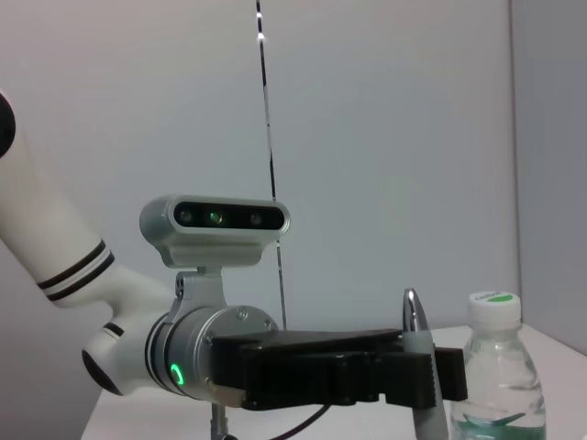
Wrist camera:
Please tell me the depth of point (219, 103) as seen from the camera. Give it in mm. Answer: 774 millimetres.
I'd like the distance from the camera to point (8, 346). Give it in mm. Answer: 754 millimetres.
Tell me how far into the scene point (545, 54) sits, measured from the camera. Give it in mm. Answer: 722 millimetres.
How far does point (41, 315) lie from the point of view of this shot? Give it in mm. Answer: 752 millimetres.
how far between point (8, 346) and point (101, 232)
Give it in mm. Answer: 193 millimetres.
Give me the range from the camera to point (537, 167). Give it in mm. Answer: 761 millimetres.
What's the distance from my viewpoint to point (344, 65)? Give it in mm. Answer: 787 millimetres.
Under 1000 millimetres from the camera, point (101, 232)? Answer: Yes.
